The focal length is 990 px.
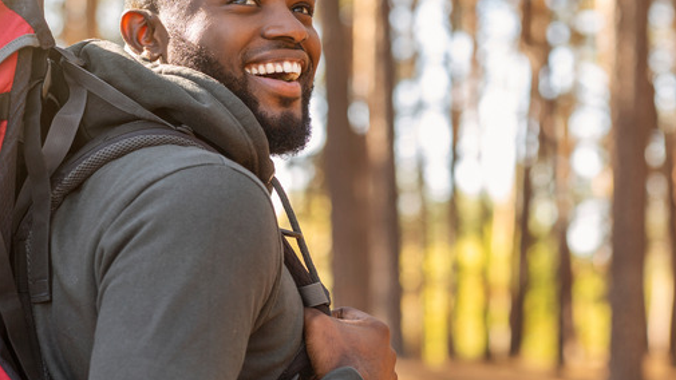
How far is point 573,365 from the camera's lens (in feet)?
82.0

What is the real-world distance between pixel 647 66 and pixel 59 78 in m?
9.25

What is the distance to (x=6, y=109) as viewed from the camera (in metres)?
1.74

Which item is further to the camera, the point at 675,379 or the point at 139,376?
the point at 675,379

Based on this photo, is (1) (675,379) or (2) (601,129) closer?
(1) (675,379)

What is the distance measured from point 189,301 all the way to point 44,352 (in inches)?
16.1

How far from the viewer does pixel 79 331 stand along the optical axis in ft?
5.48

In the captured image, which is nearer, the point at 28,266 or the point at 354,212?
the point at 28,266

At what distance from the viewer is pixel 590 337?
148ft

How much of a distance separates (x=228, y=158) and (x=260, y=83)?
0.41 m

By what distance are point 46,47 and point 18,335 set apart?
542 millimetres

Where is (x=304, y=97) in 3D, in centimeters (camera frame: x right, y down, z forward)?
(-8, -22, 230)

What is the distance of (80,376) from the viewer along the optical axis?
1.70 meters

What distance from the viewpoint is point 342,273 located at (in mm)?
11820

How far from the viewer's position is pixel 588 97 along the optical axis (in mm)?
29878

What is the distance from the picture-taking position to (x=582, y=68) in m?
29.0

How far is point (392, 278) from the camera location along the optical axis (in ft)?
51.3

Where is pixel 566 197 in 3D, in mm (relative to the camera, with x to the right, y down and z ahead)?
(5076, 164, 22081)

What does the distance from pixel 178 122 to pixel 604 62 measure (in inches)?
360

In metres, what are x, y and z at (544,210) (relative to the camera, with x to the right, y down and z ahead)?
(8.07, 0.81, 38.97)

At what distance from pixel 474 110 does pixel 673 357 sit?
300 inches

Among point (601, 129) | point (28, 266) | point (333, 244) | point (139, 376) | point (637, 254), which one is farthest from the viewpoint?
point (601, 129)

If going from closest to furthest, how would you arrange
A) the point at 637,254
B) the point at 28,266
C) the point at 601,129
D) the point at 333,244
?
1. the point at 28,266
2. the point at 637,254
3. the point at 333,244
4. the point at 601,129
